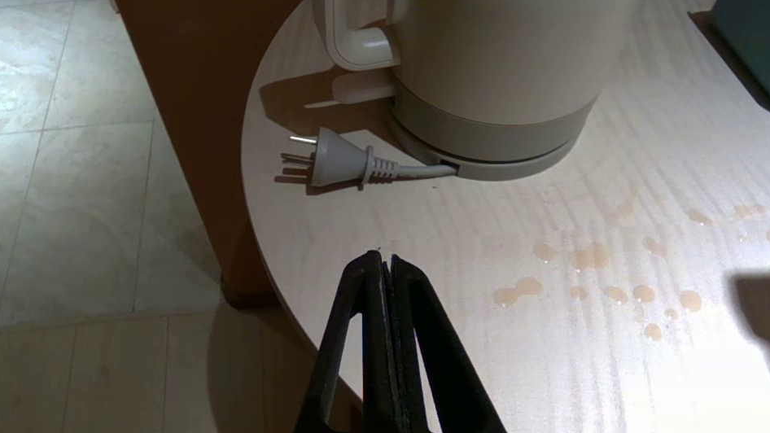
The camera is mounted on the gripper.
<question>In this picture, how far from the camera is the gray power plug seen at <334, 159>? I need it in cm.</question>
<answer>33.0 centimetres</answer>
